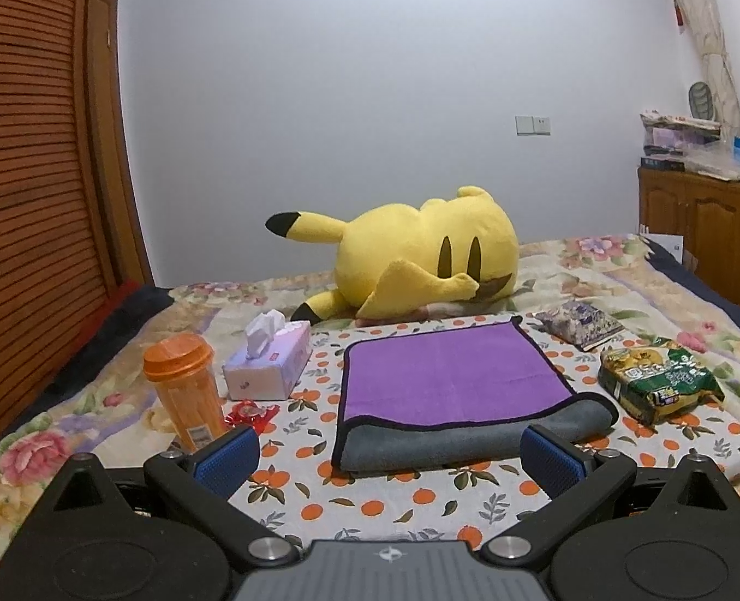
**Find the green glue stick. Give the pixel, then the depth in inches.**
The camera can't see the green glue stick from here.

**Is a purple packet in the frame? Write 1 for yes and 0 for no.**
1

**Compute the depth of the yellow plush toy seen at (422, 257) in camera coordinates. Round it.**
32 inches

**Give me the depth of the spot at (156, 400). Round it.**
23 inches

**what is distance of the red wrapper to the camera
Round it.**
19 inches

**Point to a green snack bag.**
(656, 377)

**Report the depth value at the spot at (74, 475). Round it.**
3 inches

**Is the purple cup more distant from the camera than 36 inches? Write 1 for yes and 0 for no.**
The camera can't see the purple cup from here.

